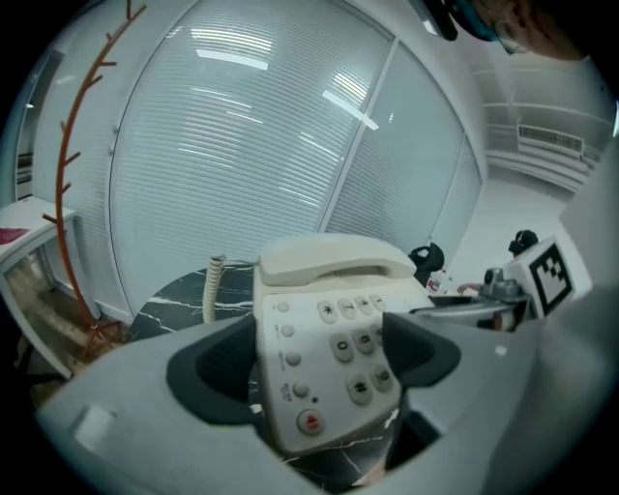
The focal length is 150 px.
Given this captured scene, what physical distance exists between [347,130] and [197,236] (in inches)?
34.32

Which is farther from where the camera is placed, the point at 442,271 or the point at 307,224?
the point at 442,271

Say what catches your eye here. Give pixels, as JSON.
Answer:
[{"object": "table", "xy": [174, 300]}, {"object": "coat stand", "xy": [61, 194]}, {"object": "telephone", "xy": [328, 280]}]

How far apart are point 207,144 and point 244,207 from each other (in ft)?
1.02

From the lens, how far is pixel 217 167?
49.8cm

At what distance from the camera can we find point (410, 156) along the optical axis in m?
0.73

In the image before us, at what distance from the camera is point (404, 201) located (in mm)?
860

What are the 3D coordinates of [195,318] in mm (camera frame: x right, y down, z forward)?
(-322, 202, 321)

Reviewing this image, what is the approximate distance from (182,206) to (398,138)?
3.865 feet

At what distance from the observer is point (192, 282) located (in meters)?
0.43

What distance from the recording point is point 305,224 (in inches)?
28.66

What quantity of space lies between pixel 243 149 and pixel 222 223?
0.33 meters

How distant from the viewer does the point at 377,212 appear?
82.5 cm

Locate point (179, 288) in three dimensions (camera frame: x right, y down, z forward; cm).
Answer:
(-43.5, 14.0, 37.6)

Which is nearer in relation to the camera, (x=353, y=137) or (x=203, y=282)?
(x=203, y=282)

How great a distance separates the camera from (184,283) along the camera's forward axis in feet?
1.32

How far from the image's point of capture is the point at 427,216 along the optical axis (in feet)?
3.29

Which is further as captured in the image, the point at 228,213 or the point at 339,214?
the point at 339,214
